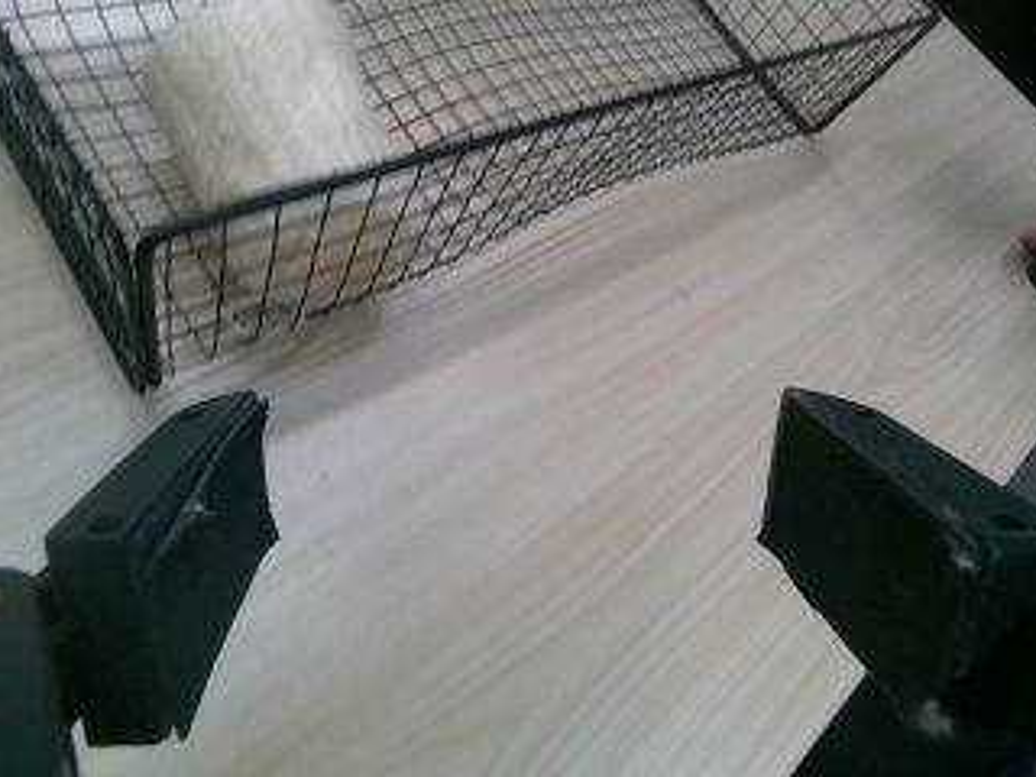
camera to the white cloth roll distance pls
18.8 centimeters

